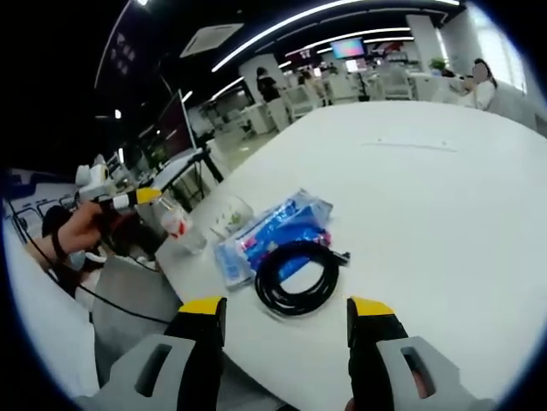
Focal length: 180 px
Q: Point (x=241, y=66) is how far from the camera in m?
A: 4.046 m
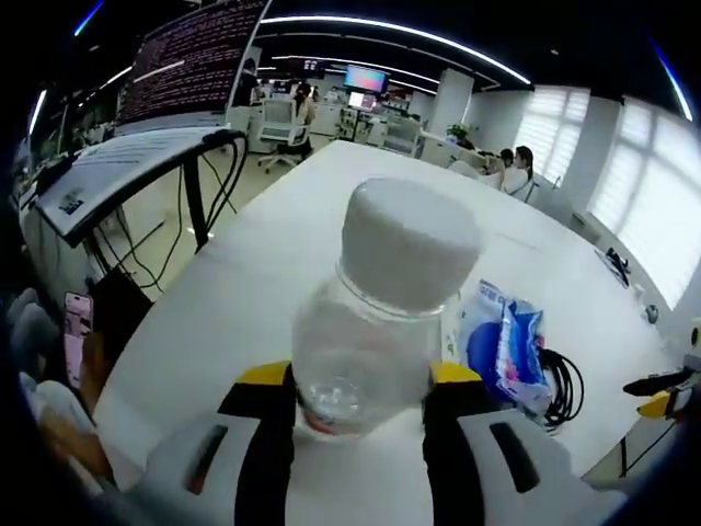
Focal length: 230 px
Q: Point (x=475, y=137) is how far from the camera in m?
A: 4.966 m
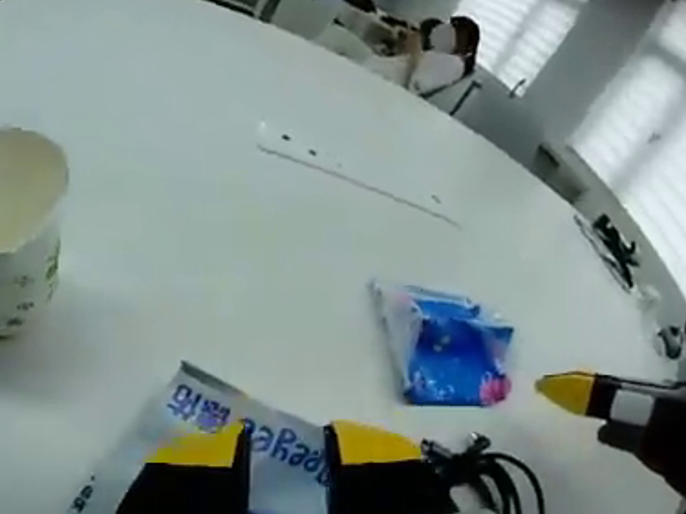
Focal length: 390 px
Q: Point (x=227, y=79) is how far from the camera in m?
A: 0.447 m
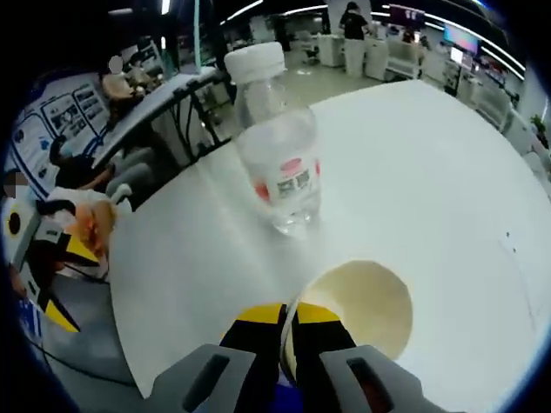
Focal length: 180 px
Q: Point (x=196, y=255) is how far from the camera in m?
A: 0.208 m
